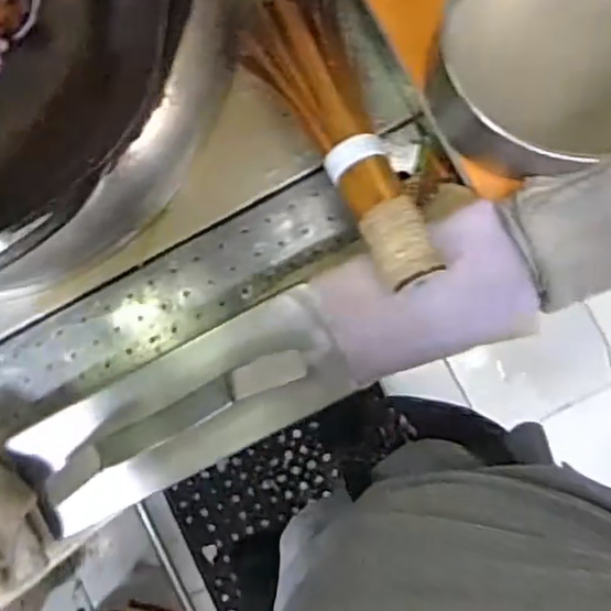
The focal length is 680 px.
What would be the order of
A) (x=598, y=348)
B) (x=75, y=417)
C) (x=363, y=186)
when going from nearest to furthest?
(x=363, y=186) → (x=75, y=417) → (x=598, y=348)

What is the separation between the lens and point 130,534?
126.0 centimetres

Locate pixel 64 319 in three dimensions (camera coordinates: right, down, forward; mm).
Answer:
(-225, 13, 616)

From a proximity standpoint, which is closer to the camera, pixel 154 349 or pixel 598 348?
pixel 154 349

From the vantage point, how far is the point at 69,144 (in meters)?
0.499

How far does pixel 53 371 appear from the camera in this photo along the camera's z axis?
60.8 centimetres

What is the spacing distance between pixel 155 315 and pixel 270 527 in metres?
0.213

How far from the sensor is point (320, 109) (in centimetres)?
55.6

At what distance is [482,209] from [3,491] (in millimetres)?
438

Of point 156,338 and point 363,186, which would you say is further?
point 156,338

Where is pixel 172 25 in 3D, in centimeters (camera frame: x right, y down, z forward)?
(-10.7, -22.3, 53.2)

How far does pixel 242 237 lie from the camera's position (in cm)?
62.0

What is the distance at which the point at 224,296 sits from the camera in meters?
0.619

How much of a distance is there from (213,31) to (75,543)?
458 millimetres

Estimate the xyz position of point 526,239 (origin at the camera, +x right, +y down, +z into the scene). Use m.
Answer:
(0.170, -0.052, 0.551)

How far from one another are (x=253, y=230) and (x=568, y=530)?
0.346 meters

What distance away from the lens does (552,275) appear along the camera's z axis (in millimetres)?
555

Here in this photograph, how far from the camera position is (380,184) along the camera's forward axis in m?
0.525

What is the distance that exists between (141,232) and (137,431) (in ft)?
0.612

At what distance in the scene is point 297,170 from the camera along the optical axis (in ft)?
2.044

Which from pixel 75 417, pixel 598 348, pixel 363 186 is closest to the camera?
pixel 363 186

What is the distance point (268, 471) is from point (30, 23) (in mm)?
418

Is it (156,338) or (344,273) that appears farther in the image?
(156,338)
